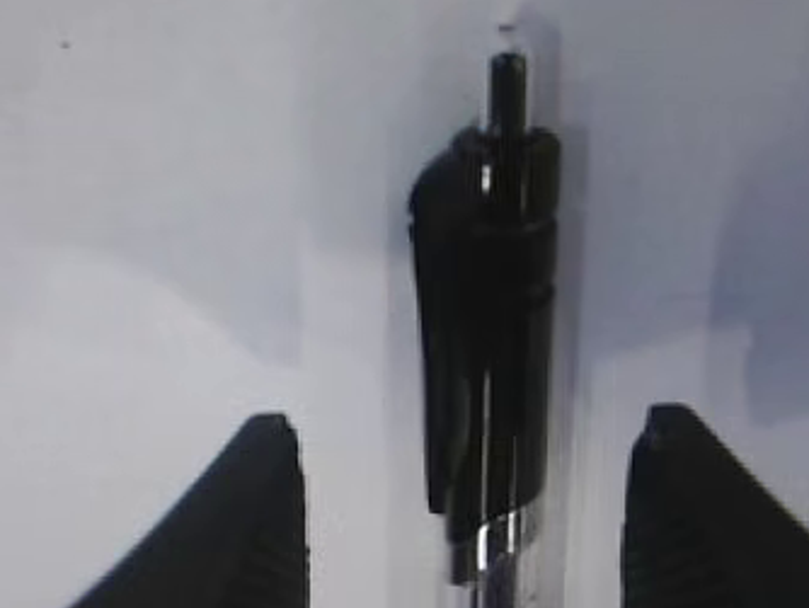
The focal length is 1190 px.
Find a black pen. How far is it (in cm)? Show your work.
Position in the image: (490, 461)
Opposite edges: (425, 432), (548, 432)
Apparent size = 548 − 425 = 123 px
Physical size ≈ 1.4 cm
Depth = focal length × physical size / apparent size = 1190 × 1.4 / 123 = 13.5 cm
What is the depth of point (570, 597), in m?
0.150
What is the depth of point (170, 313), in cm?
14.3
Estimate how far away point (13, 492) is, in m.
0.158
